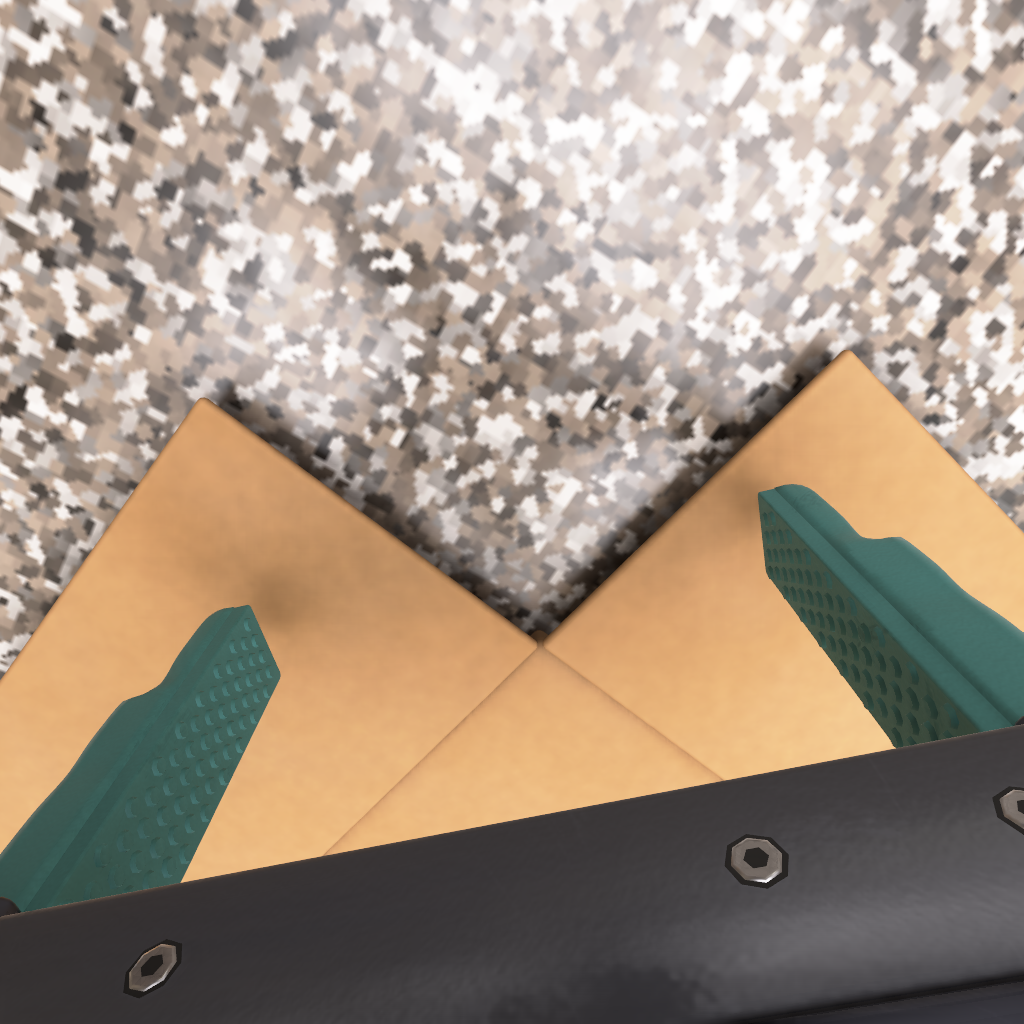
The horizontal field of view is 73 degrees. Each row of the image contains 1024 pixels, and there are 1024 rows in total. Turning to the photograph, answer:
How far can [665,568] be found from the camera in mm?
169

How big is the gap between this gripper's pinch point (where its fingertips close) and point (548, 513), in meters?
0.030

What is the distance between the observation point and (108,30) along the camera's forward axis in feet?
0.440

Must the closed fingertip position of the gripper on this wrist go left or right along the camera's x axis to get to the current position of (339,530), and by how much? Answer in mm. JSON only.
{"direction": "left", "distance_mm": 40}

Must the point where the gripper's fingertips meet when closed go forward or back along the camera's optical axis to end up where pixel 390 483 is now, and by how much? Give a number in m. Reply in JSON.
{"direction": "forward", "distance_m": 0.019}

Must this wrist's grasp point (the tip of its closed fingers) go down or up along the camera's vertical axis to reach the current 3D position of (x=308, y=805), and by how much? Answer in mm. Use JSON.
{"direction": "down", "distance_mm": 67}

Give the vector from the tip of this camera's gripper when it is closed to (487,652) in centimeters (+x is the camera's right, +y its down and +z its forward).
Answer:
(-0.5, 1.9, 2.6)

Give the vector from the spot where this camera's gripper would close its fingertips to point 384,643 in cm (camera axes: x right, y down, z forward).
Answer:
(-3.1, 1.7, 2.4)

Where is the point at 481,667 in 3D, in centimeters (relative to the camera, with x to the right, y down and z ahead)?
(-0.8, 4.0, 17.9)

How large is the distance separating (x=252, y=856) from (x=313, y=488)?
12.0 cm

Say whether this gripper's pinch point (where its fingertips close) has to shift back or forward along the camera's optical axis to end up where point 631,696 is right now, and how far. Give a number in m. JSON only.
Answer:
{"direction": "forward", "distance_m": 0.032}

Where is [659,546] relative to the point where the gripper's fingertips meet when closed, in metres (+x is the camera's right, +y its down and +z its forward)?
(0.037, -0.008, 0.015)

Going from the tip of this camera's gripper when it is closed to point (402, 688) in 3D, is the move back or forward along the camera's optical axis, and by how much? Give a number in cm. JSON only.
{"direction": "forward", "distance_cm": 3.0}

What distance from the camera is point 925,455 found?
158mm

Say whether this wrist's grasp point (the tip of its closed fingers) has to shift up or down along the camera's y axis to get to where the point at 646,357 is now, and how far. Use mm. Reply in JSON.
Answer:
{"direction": "up", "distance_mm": 52}

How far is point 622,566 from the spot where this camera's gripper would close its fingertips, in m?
0.034

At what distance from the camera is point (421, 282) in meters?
0.153

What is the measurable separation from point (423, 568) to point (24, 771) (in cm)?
12.9

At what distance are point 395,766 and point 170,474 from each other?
9.7 centimetres

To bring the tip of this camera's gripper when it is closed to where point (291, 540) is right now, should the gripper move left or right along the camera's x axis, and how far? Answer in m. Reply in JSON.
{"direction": "left", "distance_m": 0.051}
